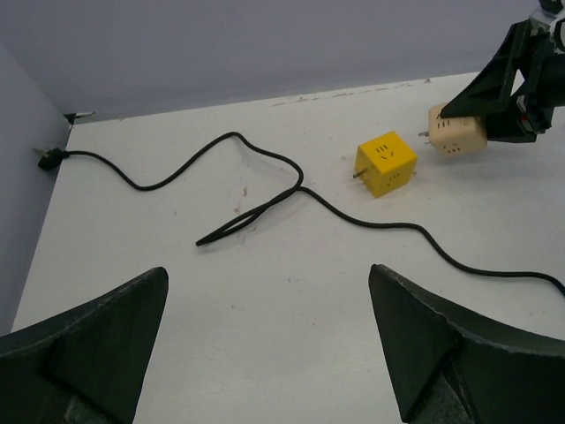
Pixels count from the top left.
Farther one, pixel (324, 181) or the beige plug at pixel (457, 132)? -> pixel (324, 181)
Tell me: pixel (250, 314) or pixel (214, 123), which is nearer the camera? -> pixel (250, 314)
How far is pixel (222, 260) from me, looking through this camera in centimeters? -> 46.3 cm
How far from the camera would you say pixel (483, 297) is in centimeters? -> 41.3 cm
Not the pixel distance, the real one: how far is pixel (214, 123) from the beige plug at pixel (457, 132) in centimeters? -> 38.8 cm
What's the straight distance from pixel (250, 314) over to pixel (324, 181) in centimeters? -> 22.2 cm
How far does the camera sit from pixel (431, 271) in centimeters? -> 43.4 cm
